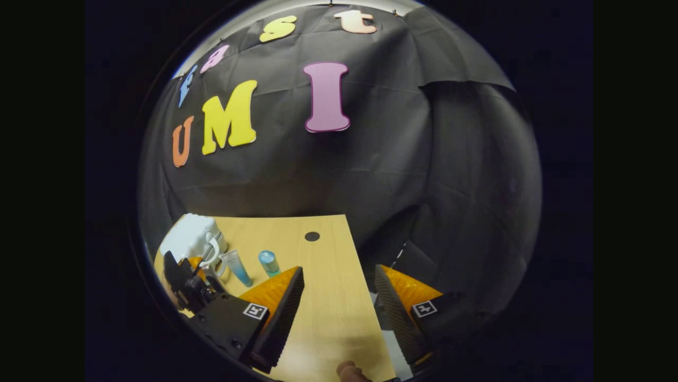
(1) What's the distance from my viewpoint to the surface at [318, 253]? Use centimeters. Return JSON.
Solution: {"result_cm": 56.7}
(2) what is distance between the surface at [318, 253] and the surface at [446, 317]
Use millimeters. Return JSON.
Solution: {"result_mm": 538}
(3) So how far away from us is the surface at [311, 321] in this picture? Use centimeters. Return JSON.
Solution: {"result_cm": 32.5}
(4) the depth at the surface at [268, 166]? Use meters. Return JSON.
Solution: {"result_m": 0.641}
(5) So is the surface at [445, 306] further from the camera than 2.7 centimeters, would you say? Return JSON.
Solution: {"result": true}
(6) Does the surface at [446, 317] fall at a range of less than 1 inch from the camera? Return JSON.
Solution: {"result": false}
